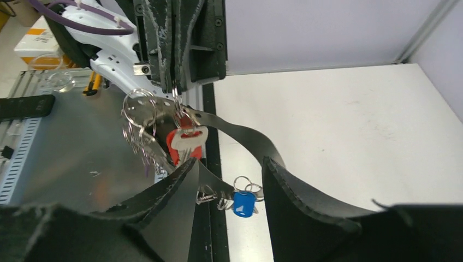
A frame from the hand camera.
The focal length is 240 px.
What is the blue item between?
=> The blue item is between the two dark gripper fingers.
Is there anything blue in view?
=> Yes, there is a small blue item.
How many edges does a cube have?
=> A cube has 12 edges.
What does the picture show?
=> Dark gripper fingers reach toward a dark curved strap with metal rings and small red and blue items, above a white surface and a grey metallic one.
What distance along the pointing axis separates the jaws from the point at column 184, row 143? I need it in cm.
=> 0.7 cm.
